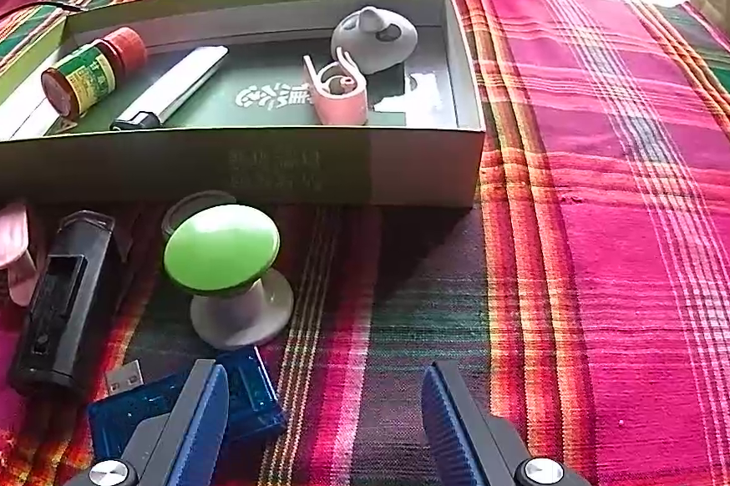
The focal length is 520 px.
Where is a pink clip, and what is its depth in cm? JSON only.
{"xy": [334, 85], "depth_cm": 22.1}
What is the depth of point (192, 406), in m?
0.097
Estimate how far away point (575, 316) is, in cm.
14.8
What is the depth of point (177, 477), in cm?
7.7
